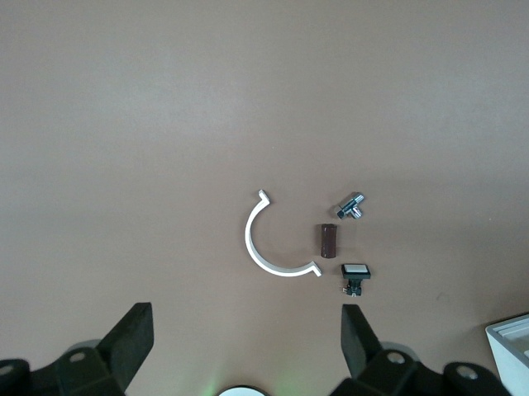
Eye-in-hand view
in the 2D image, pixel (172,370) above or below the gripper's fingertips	Below.
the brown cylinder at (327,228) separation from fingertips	44.8 centimetres.
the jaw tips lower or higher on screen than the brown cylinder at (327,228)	Lower.
